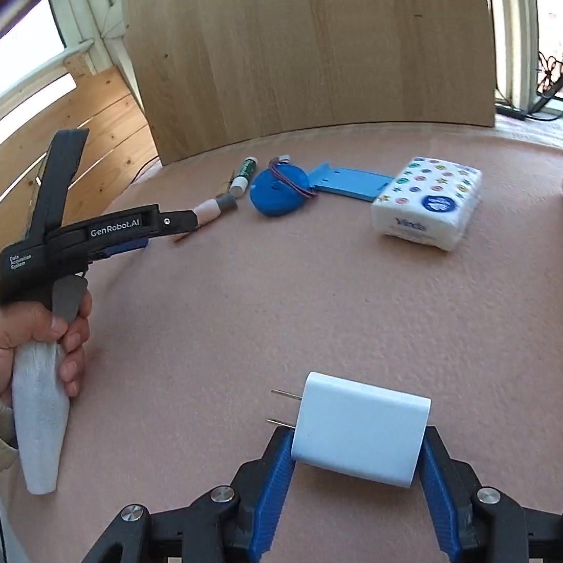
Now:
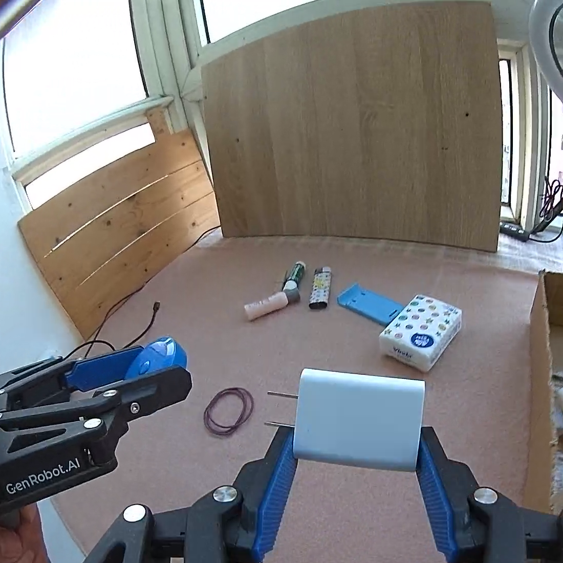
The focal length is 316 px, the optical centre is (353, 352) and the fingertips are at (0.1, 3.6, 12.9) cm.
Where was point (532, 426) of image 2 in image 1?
out of view
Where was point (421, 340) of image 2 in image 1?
[438, 203]
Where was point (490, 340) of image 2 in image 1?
[523, 213]
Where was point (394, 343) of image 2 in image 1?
[397, 212]
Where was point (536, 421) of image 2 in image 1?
out of view
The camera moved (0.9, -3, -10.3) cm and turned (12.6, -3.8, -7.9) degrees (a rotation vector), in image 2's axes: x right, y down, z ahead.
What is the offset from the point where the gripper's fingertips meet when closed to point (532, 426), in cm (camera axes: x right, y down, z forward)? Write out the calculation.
In image 1: out of view, so can't triangulate
Depth by eye ~ 21.9 cm
Right of the camera ~ 14.3 cm
Down from the camera ~ 5.9 cm
Offset = (right, down, depth) - fingertips = (14.3, 5.9, 21.9) - (0.1, 3.6, 12.9) = (14.2, 2.3, 9.0) cm
Would the fingertips close on that exact spot? no
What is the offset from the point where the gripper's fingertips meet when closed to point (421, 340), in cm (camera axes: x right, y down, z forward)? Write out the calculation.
In image 1: (438, 203)
Lens distortion: too large to triangulate
Depth by eye ~ 27.9 cm
Right of the camera = (x - centre x) * depth / focal length = (421 - 353) * 27.9 / 316 = 6.0 cm
Down from the camera = (y - centre y) * depth / focal length = (340 - 352) * 27.9 / 316 = -1.1 cm
Offset = (right, down, depth) - fingertips = (6.0, -1.1, 27.9) - (0.1, 3.6, 12.9) = (5.9, -4.7, 15.0) cm
Would the fingertips close on that exact spot? no
